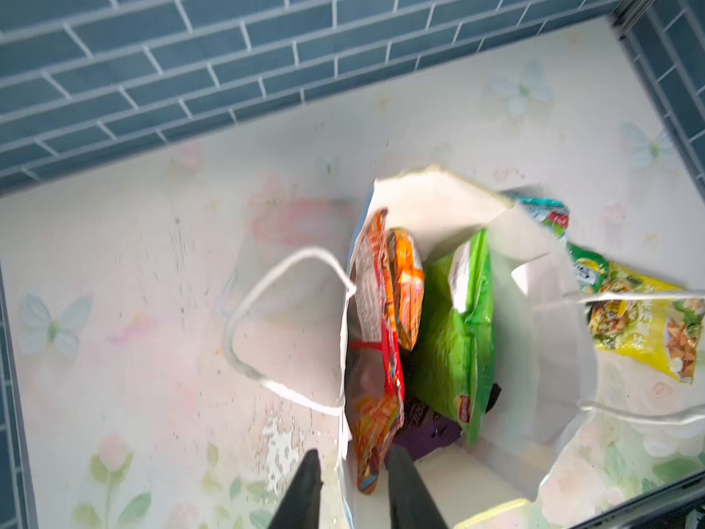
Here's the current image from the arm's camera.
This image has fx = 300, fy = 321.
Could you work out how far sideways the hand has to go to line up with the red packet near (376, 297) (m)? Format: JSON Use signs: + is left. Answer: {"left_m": -0.018}
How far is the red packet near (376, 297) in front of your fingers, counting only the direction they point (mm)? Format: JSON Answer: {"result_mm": 154}
